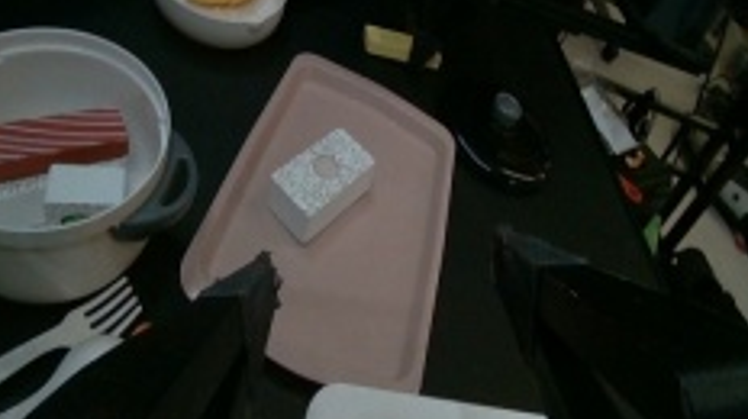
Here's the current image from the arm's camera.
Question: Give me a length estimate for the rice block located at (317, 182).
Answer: I'd guess 2.8 inches.

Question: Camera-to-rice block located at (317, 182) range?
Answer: Estimated at 13.0 inches.

